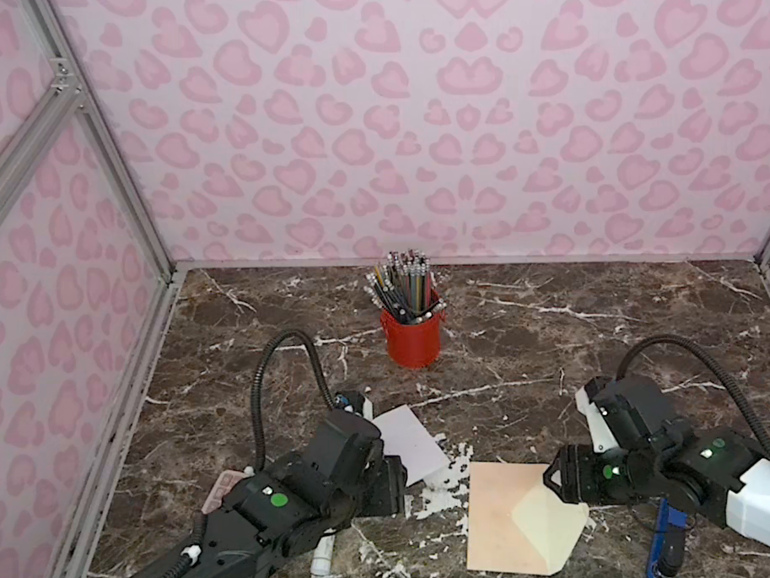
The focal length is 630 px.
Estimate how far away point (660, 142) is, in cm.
107.4
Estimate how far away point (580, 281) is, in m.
1.20
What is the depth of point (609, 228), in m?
1.23
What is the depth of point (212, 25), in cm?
91.8
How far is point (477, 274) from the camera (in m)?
1.22
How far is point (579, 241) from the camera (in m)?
1.24
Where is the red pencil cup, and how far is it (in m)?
(416, 346), 1.052 m
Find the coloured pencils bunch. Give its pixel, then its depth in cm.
(404, 283), 99.2 cm
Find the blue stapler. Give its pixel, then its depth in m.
(654, 551), 0.871 m
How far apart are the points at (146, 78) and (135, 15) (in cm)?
9.9
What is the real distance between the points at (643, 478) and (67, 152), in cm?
95.1
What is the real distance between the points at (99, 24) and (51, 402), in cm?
55.5
